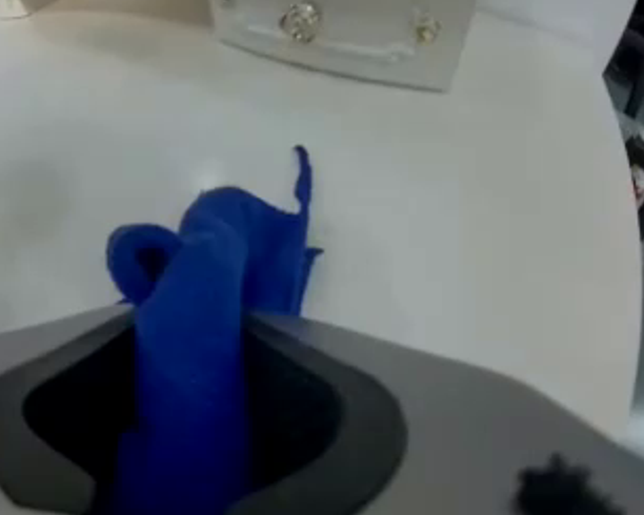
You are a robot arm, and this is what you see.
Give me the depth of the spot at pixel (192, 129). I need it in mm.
161
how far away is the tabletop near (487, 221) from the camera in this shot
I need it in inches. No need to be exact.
6
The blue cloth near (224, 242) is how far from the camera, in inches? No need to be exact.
4
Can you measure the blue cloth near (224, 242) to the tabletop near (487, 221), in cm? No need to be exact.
12
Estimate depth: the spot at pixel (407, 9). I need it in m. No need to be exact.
0.14
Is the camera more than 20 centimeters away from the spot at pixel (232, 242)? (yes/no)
No.
